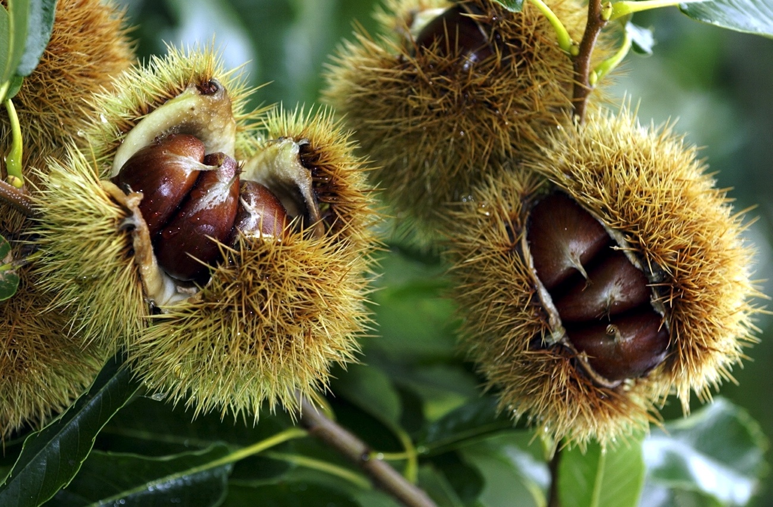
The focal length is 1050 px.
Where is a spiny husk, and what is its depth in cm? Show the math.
Position in the image: (652, 231)
Edge pixels: (513, 415), (690, 148)
Size in pixels = sqrt((690 - 513)^2 + (415 - 148)^2) = 320 px
Actual size: about 8.4 cm
Distance from the camera = focal length * actual size / size in pixels = 1050 * 8.4 / 320 = 27.6 cm
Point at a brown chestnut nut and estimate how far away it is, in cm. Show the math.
Position in the image: (200, 221)
Edge pixels: (174, 277), (231, 158)
Size in pixels = sqrt((231 - 174)^2 + (277 - 158)^2) = 132 px
Actual size: about 3.0 cm
Distance from the camera = focal length * actual size / size in pixels = 1050 * 3.0 / 132 = 23.9 cm
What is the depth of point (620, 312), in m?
0.27
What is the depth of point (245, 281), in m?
0.24
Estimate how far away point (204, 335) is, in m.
0.24
